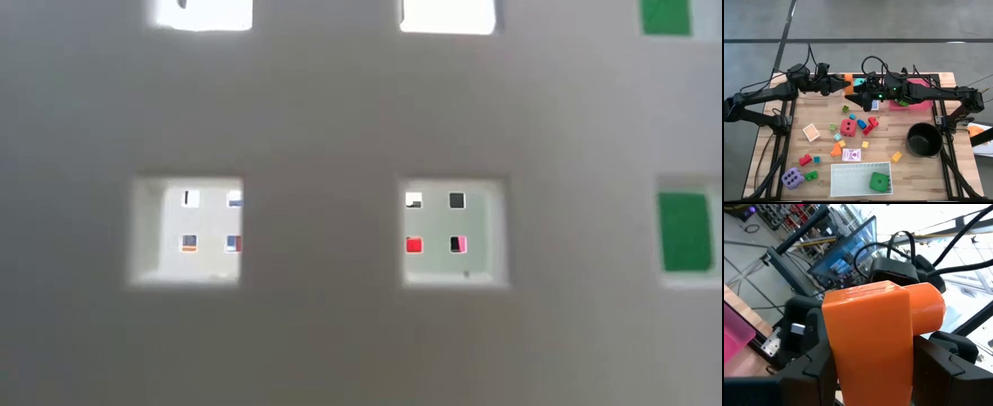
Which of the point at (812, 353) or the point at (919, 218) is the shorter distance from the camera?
It's the point at (812, 353).
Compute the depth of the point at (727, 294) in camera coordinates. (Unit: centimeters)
About 66.6 cm from the camera.
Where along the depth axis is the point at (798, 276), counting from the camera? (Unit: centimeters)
About 108.2 cm from the camera.
